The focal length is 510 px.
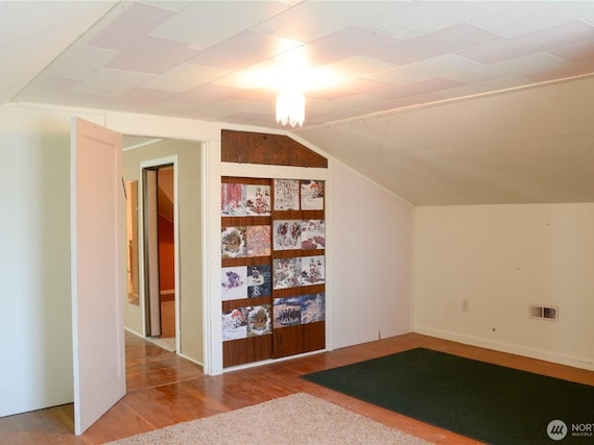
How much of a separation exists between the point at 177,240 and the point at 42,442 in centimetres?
223

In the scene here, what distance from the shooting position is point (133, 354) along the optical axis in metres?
4.96

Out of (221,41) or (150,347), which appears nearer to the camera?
(221,41)

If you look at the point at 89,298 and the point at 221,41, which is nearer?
the point at 221,41

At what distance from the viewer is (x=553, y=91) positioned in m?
2.93

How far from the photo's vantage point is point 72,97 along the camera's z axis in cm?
338

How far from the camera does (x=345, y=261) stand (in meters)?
5.06

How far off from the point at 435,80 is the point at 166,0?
166cm

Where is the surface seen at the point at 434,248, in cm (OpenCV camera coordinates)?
(148, 28, 545)

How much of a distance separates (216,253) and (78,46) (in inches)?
87.5

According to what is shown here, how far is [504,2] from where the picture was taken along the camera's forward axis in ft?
6.09

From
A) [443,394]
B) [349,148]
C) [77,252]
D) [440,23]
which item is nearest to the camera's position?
[440,23]

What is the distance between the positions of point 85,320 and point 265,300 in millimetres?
1710

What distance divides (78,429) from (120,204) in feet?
5.03

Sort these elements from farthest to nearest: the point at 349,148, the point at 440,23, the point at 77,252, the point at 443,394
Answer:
the point at 349,148
the point at 443,394
the point at 77,252
the point at 440,23

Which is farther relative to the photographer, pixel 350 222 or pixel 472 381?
pixel 350 222

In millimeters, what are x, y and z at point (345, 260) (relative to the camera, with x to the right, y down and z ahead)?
(477, 373, 5057)

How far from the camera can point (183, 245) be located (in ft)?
15.9

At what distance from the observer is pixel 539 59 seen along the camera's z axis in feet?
8.25

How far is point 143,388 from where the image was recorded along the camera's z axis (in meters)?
3.96

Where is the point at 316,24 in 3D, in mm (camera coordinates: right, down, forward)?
(81, -806, 2073)

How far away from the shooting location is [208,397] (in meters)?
3.73

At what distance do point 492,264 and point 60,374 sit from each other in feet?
12.6
